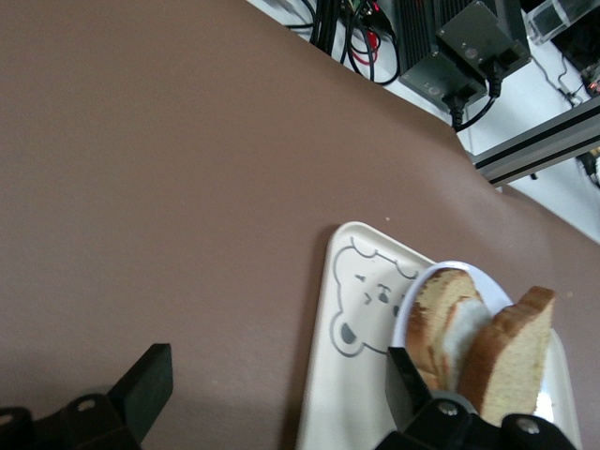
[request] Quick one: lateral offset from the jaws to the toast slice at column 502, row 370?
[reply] 5.8 in to the right
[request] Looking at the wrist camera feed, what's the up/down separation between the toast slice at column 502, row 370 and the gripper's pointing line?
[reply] 1.7 in down
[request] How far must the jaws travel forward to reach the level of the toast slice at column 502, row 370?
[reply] 3.2 in
